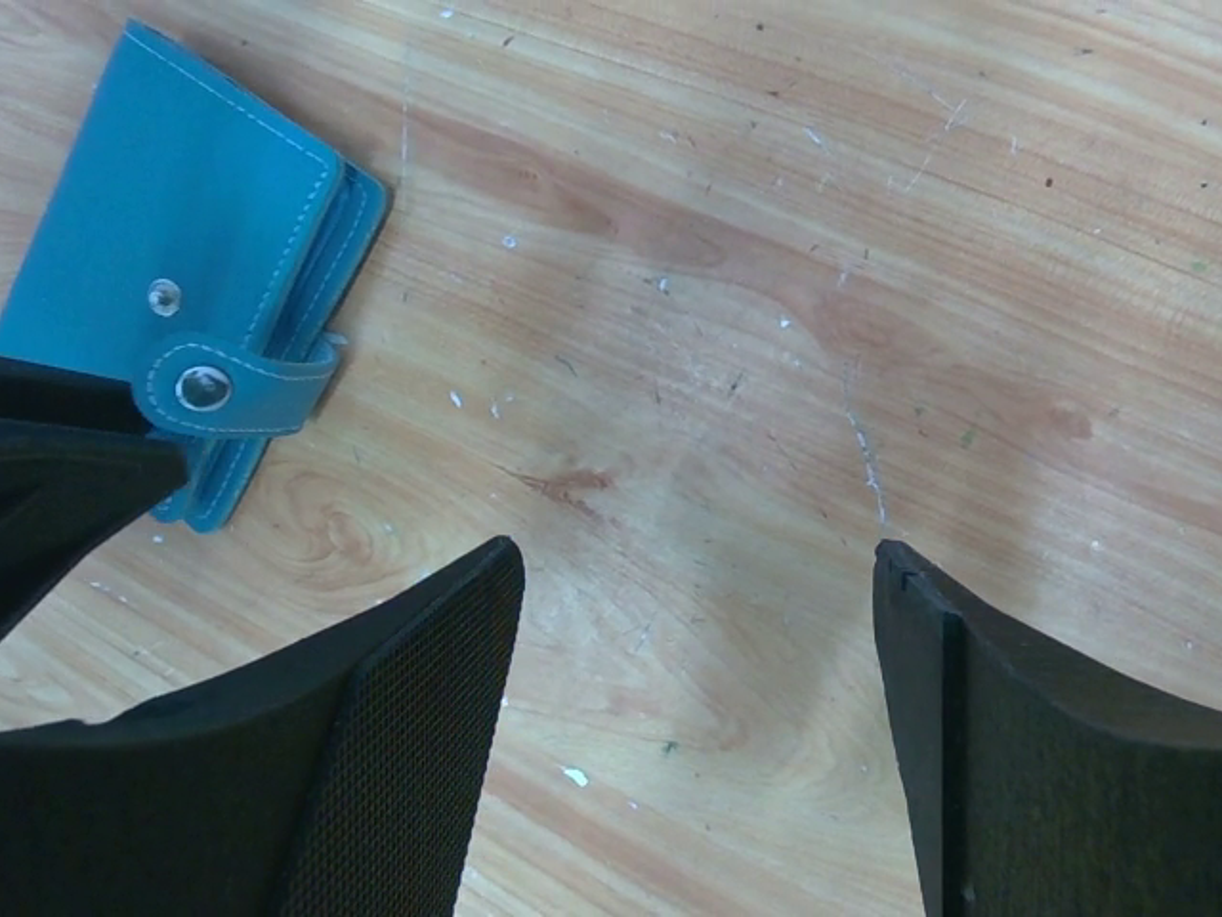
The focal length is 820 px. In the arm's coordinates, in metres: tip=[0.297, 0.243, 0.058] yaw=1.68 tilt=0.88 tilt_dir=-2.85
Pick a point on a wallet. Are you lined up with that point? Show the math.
Wallet: pixel (157, 287)
Spot straight below the gripper: (741, 538)
Gap right in the image ≈ -0.140 m
Gap up in the image ≈ 0.060 m
Image right, in the arm's axes = (cos(yaw), sin(yaw)) = (cos(1.68), sin(1.68)) = (-0.109, 0.994)
Image up, in the arm's axes = (-sin(yaw), cos(yaw)) = (-0.994, -0.109)
Move = gap right * image right + gap up * image up = -0.140 * (-0.109, 0.994) + 0.060 * (-0.994, -0.109) = (-0.044, -0.146) m
New position = tip + move = (0.297, 0.243) + (-0.044, -0.146) = (0.253, 0.097) m
Length of the move = sqrt((-0.044)^2 + (-0.146)^2) = 0.152 m
Lined up (within 0.02 m)? 0.152 >= 0.02, so no
